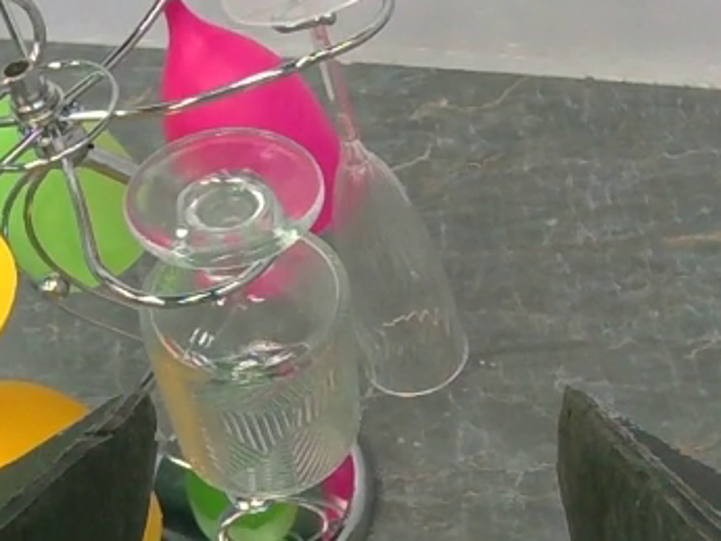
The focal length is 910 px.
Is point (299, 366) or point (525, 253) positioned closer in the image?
point (299, 366)

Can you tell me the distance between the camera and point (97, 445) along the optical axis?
117 mm

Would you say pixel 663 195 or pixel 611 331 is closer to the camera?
pixel 611 331

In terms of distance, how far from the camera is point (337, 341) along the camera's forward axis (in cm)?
27.8

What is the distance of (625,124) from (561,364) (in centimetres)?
23.4

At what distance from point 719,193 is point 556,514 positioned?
0.283 meters

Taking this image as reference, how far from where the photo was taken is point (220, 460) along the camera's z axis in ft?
0.981

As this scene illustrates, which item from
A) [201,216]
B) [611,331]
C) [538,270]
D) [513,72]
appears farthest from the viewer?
[513,72]

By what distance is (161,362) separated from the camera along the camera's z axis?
27.6 cm

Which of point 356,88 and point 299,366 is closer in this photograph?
point 299,366

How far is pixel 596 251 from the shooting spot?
2.125 ft

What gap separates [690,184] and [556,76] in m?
0.165

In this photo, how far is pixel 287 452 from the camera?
29.3cm

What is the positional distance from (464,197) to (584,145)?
10.5 cm

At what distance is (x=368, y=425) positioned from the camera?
58.7 centimetres

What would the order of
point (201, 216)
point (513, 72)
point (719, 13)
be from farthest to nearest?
point (513, 72) → point (719, 13) → point (201, 216)

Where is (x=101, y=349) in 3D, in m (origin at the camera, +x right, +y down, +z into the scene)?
(-0.190, 0.059, 0.662)

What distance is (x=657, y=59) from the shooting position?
0.754m

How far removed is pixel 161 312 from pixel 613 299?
16.78 inches

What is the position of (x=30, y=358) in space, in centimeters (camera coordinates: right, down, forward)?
(-24.5, 6.6, 66.6)

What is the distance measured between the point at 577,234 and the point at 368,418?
208 millimetres

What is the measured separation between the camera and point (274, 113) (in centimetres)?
43.1

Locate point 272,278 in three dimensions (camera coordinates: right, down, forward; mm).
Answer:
(-26, 3, 264)
